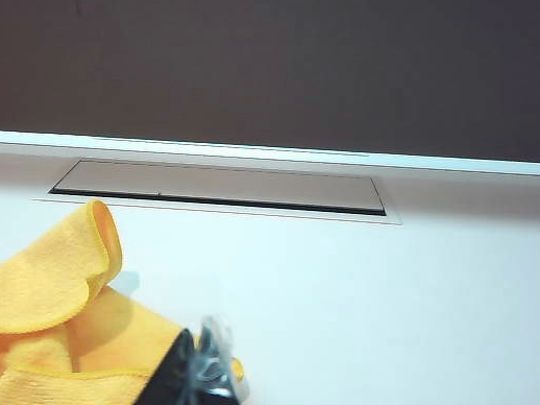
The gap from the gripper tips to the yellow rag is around 0.240 metres.
